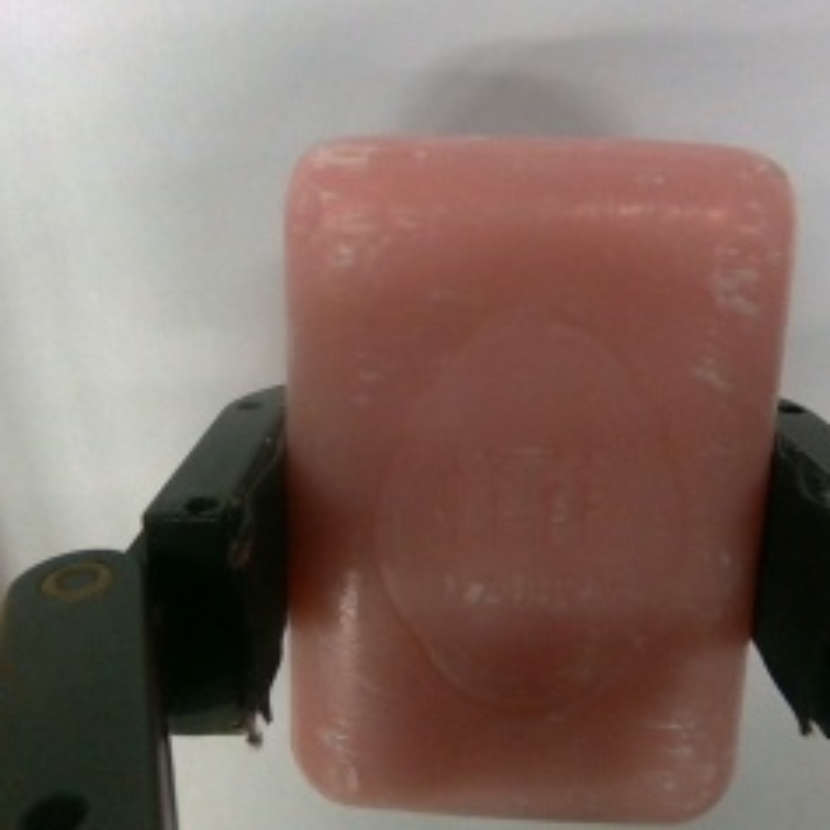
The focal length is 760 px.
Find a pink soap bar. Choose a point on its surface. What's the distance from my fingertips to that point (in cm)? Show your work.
Where the fingertips would meet: pixel (489, 453), depth ≈ 11.2 cm
Pink soap bar: pixel (537, 278), depth ≈ 6.8 cm
Forward = object depth - fingertip depth = 6.8 - 11.2 = -4.4 cm
Right of the fingertips ≈ 0.1 cm
Down from the fingertips ≈ -1.8 cm
Distance = √(forward² + right² + down²) = √((-4.4)² + 0.1² + (-1.8)²) = 4.8 cm
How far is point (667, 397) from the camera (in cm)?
6.8
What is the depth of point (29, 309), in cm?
12.2
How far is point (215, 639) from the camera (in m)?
0.068
